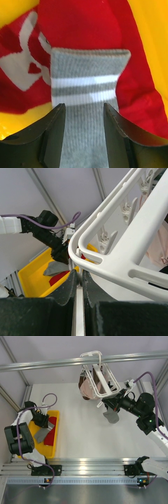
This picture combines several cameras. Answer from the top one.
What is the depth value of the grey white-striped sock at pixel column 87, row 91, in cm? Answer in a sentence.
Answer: In camera coordinates, the grey white-striped sock at pixel column 87, row 91 has a depth of 15.3cm.
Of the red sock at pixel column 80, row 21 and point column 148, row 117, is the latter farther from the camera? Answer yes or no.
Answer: Yes.
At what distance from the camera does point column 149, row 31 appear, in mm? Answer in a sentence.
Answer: Seen from the camera, point column 149, row 31 lies at a depth of 136mm.
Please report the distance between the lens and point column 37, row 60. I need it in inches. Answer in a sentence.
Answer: The distance between the lens and point column 37, row 60 is 5.5in.
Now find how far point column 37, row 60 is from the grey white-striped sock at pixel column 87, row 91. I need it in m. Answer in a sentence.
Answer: Between the grey white-striped sock at pixel column 87, row 91 and point column 37, row 60, the distance is 0.053m.
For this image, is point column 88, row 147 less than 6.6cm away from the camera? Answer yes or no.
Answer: No.
